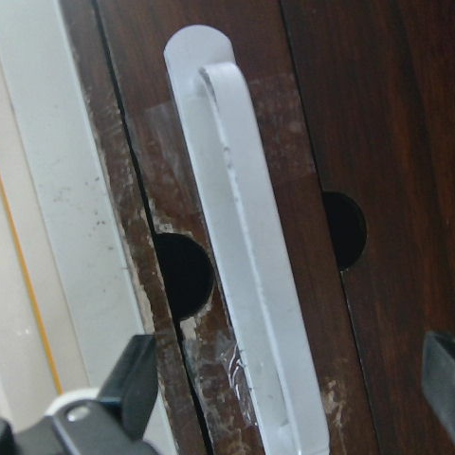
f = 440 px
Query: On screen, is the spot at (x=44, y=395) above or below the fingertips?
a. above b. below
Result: b.
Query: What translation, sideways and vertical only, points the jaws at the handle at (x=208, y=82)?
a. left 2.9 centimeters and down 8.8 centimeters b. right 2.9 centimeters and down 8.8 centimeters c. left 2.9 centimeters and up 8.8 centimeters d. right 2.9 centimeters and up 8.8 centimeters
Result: c.
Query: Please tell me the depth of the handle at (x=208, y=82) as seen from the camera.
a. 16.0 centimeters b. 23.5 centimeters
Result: a.
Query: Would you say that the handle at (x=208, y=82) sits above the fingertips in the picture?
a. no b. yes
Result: b.
